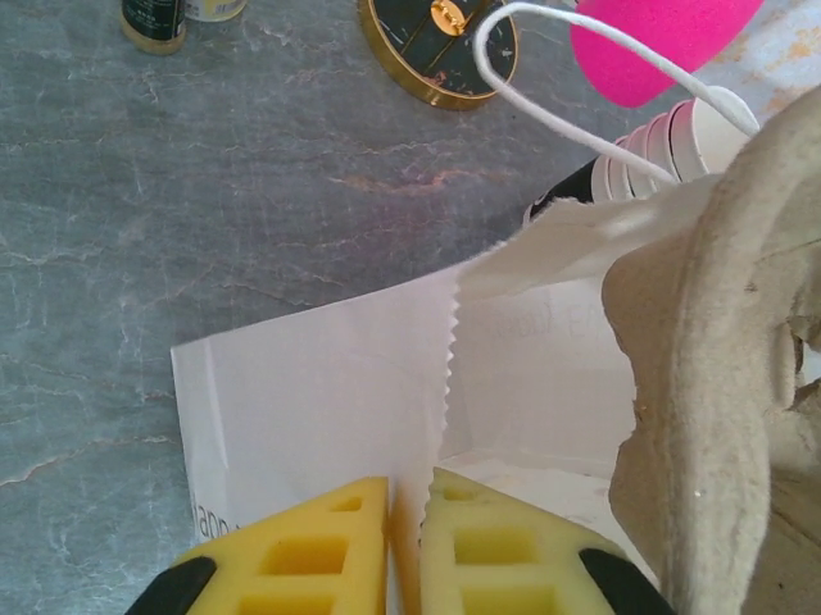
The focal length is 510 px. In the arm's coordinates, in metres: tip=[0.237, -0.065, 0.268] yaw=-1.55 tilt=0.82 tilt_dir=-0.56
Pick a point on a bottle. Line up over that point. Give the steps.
Bottle: at (152, 24)
Spot straight below the gripper: (208, 438)
Offset right in the image ≈ -0.055 m
Offset up in the image ≈ 0.256 m
Image right, in the arm's axes = (cos(yaw), sin(yaw)) = (cos(-1.55), sin(-1.55)) = (0.021, -1.000)
Image up, in the arm's axes = (-sin(yaw), cos(yaw)) = (1.000, 0.021)
Move = offset right · image right + offset up · image up = -0.055 · (0.021, -1.000) + 0.256 · (1.000, 0.021) = (0.255, 0.060) m
Goal = tip + move = (0.237, -0.065) + (0.255, 0.060) = (0.492, -0.005) m
Distance to move = √(0.255² + 0.060²) = 0.262 m
Lined up to begin with (within 0.02 m)? 0.262 ≥ 0.02, so no
